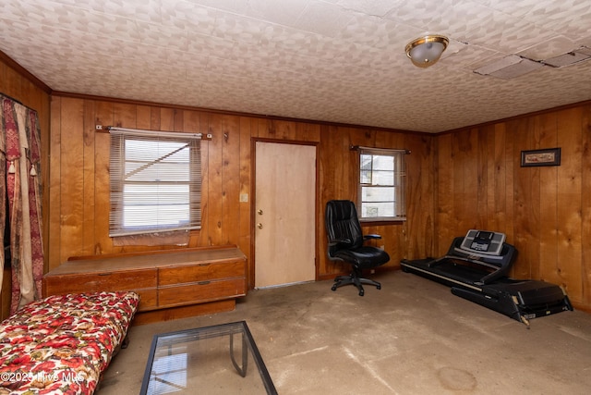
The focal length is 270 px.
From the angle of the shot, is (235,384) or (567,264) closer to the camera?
(235,384)

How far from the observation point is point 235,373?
1.83 meters

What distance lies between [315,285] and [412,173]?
8.10 ft

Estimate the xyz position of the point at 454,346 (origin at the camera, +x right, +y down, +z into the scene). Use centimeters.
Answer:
(132, 124, 227)

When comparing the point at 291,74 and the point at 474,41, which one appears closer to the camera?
the point at 474,41

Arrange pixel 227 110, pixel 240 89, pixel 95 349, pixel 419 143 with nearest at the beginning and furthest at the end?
1. pixel 95 349
2. pixel 240 89
3. pixel 227 110
4. pixel 419 143

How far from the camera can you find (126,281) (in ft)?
8.17

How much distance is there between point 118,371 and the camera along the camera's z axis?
77.2 inches

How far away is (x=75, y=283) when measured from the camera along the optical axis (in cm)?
236

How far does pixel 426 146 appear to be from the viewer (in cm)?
468

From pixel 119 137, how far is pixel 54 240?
1.24 m

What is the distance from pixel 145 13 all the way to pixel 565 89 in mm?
3606

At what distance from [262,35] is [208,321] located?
255 cm

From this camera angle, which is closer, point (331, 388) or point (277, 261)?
point (331, 388)

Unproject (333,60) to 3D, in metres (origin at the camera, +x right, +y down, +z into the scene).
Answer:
(0.29, -1.04, 2.09)

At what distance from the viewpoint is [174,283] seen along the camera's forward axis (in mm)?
2652

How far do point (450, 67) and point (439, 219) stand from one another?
315 centimetres

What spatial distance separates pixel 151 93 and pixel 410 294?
148 inches

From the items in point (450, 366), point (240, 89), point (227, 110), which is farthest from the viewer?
point (227, 110)

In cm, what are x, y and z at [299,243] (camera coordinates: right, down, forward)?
(6, 65, 386)

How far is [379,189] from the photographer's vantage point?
14.4 ft

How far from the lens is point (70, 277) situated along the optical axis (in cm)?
234

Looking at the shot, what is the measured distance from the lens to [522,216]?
3555 mm
